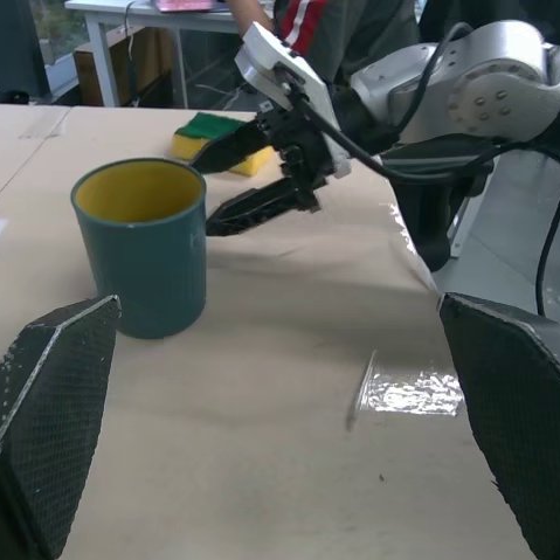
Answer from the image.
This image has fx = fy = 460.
Check whether the width of the mug is under 5 centimeters.
nope
The person or the mug: which one is farther away from the camera?
the person
Next: overall length of the mug. Report lengths in cm.
about 11.5 centimeters
